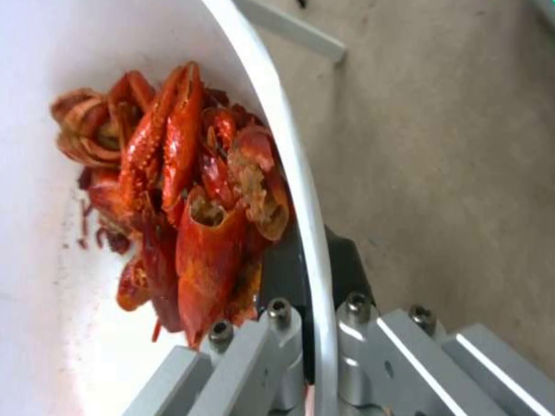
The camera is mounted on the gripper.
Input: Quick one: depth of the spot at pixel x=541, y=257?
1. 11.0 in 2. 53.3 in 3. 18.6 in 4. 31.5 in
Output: 4
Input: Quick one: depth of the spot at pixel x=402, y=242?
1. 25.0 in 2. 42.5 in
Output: 2
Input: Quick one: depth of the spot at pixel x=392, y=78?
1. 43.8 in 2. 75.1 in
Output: 1
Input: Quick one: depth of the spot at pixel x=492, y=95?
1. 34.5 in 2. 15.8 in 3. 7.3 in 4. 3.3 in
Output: 1
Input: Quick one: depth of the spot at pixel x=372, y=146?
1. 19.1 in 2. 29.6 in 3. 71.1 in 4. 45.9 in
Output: 4
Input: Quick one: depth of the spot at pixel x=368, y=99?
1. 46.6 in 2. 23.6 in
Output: 1
